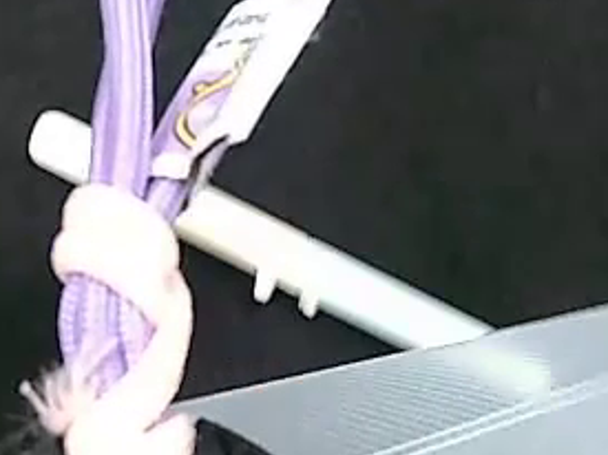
<question>Which of the white pen located at <261, 266> and the spot at <135, 244> is at the front, depth-wise?</question>
<answer>spot at <135, 244></answer>
<question>Which of the spot at <144, 257> and the spot at <379, 93> is at the front, depth-wise?</question>
<answer>spot at <144, 257></answer>
<question>how far apart the spot at <370, 332> and the white pen located at <261, 266>
Measure in centimetres. A rough figure will do.</question>
<answer>3</answer>
<question>Please give distance of the spot at <144, 257> from the spot at <379, 93>. Measure in centimetres. A rough figure will do.</question>
<answer>15</answer>
<question>What's the camera's distance to the spot at <474, 237>? Measure in centimetres. A rough figure will do.</question>
<answer>27</answer>
